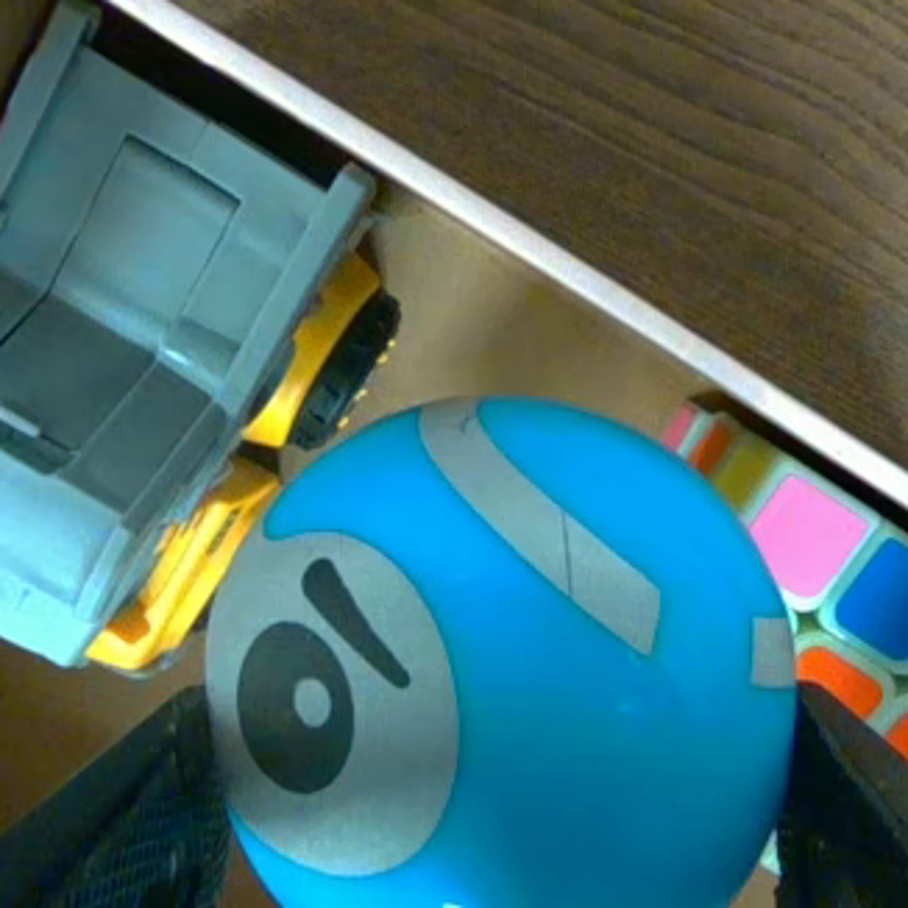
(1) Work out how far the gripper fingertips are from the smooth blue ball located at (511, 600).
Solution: Something like 2.9cm.
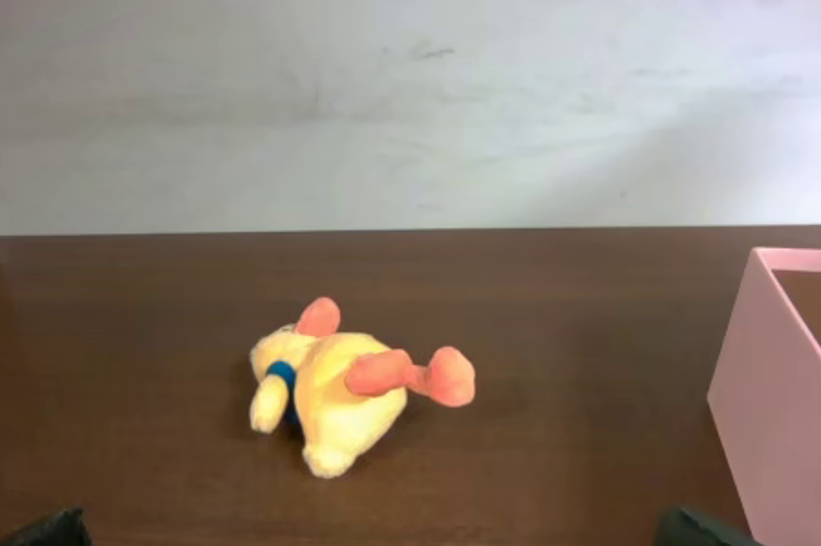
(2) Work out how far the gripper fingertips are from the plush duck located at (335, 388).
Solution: Something like 22.2cm.
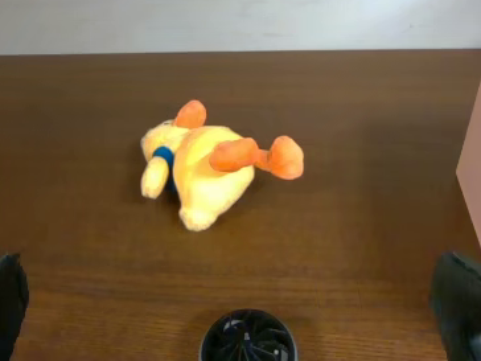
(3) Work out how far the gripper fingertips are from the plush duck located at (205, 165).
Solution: Something like 22.5cm.
